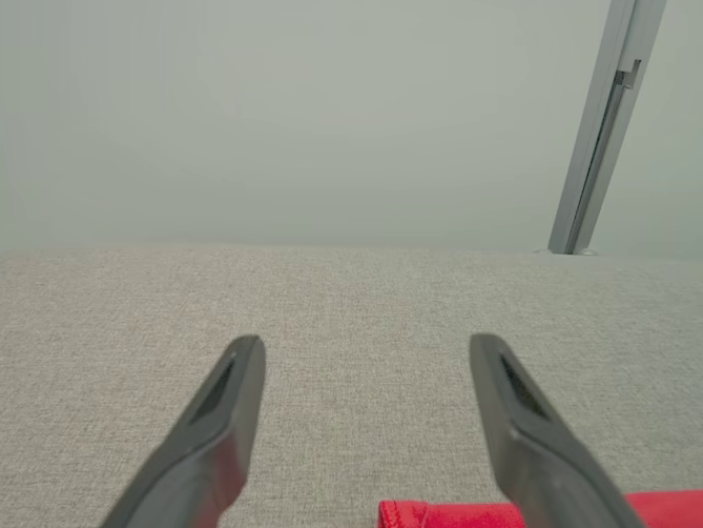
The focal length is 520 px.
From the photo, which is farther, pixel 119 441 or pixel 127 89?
pixel 127 89

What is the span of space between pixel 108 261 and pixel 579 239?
64.4 centimetres

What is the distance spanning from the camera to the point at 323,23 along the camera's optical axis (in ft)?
2.102

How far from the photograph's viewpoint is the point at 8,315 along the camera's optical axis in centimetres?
34.1

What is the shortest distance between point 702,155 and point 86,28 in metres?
0.822

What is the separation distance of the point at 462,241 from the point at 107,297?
20.51 inches

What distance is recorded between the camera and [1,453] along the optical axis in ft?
0.756

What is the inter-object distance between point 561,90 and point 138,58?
0.533 metres

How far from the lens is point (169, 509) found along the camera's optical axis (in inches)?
2.49

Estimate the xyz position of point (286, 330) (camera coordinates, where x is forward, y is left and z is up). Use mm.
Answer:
(317, 39, -41)

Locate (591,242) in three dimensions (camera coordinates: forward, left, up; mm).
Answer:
(764, -365, 34)

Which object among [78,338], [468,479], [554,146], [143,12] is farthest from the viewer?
[554,146]

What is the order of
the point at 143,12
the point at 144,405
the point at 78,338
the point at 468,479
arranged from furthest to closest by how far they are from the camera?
the point at 143,12
the point at 78,338
the point at 144,405
the point at 468,479

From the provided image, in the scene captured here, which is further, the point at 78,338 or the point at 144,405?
the point at 78,338

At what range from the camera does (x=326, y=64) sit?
0.660 metres

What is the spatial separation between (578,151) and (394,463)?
61.5 centimetres

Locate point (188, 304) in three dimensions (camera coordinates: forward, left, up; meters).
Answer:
(0.348, 0.108, -0.027)

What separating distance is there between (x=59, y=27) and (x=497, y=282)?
0.604m

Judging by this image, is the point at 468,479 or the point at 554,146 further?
the point at 554,146

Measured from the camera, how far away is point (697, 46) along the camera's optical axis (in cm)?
64.5

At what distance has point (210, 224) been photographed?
0.756 meters

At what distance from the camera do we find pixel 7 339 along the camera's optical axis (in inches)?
12.38

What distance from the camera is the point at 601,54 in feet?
2.129
